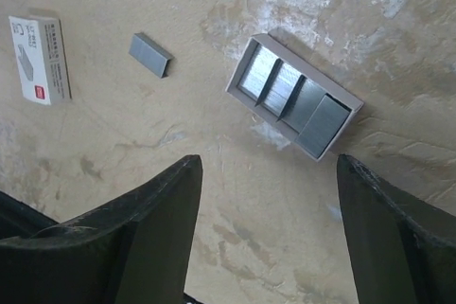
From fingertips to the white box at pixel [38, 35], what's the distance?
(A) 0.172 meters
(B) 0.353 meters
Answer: (A)
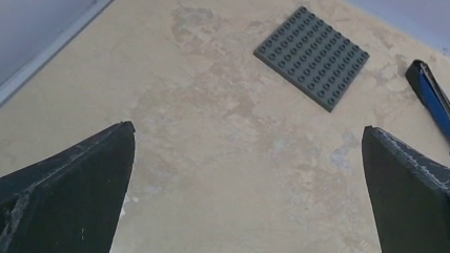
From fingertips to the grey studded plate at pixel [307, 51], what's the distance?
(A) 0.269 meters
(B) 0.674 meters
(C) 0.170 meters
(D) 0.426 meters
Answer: (D)
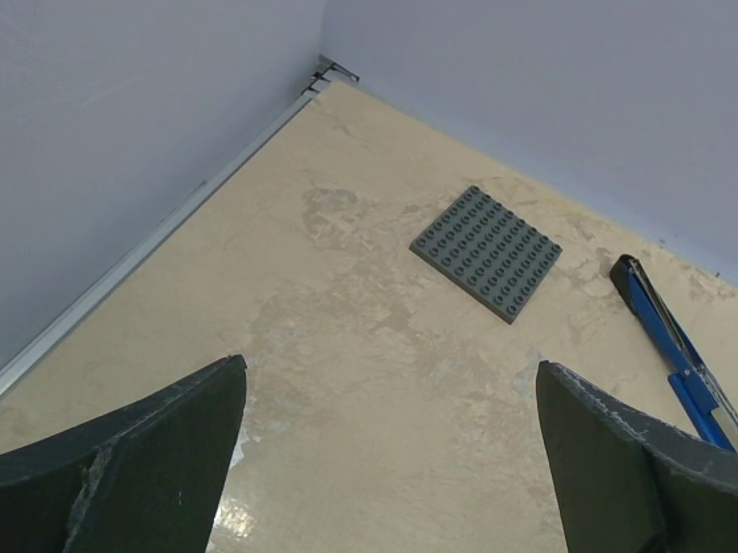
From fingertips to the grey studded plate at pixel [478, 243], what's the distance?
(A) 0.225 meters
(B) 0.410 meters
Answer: (B)
